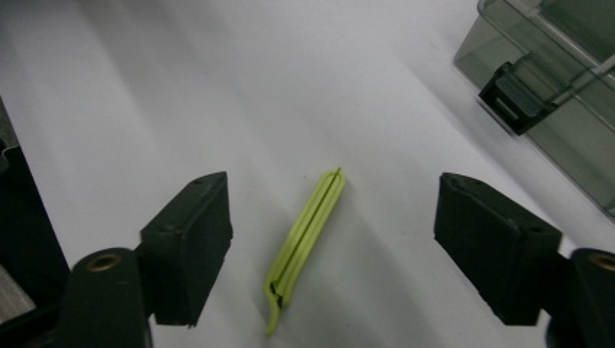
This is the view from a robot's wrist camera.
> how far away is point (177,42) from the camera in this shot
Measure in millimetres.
The camera is 167 mm from point (177,42).
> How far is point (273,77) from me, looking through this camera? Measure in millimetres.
Looks like 159 mm.
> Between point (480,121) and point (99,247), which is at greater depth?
Looks like point (480,121).
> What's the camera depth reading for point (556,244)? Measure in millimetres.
I'd estimate 64 mm.
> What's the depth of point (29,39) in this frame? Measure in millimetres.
Maybe 167 mm.
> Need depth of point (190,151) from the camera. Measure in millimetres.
145 mm or so.
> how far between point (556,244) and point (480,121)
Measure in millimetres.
Somewhere around 101 mm.
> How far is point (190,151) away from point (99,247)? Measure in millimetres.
Estimated: 54 mm.
